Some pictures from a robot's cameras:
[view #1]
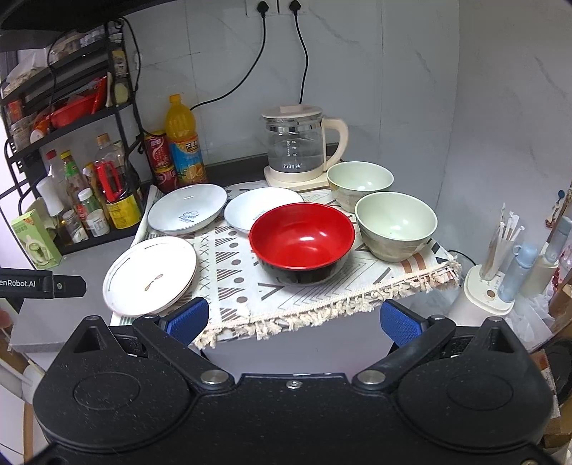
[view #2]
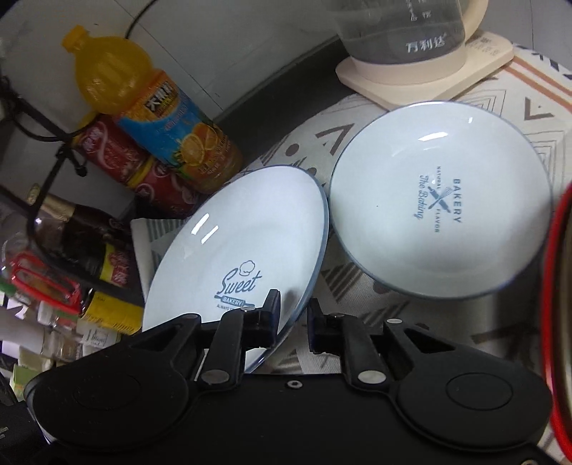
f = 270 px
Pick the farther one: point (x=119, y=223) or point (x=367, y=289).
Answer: point (x=119, y=223)
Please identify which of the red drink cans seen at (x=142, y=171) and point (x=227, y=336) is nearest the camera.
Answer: point (x=227, y=336)
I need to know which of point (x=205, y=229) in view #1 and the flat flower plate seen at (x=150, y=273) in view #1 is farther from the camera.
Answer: point (x=205, y=229) in view #1
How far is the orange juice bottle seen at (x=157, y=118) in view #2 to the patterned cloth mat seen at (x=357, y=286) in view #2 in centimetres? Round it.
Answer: around 24 cm
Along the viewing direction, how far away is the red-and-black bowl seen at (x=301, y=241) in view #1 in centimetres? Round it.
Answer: around 46 cm
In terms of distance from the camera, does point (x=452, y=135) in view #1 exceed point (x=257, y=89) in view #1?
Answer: yes
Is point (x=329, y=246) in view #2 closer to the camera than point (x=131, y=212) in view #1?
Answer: yes
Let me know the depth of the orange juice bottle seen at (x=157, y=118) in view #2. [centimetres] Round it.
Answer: around 22 cm
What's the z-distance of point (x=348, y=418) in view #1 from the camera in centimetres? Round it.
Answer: around 4 cm
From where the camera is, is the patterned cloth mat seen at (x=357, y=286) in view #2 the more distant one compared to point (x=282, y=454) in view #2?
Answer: yes
